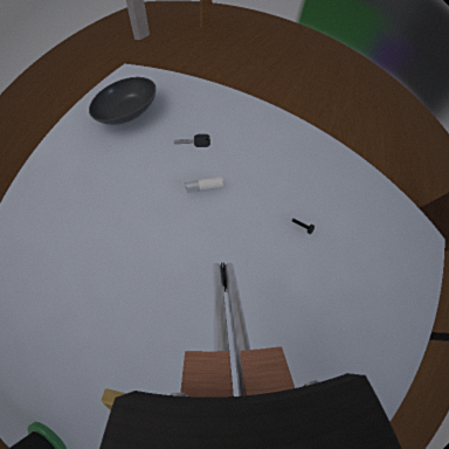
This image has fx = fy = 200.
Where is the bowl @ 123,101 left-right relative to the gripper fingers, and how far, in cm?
left: 18.1 centimetres
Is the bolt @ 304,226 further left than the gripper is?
nope
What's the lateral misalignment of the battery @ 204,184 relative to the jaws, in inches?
left: 0.6 inches
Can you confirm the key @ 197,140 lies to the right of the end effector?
nope
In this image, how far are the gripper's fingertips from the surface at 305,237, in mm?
177 millimetres
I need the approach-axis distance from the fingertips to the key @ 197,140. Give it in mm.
204 millimetres
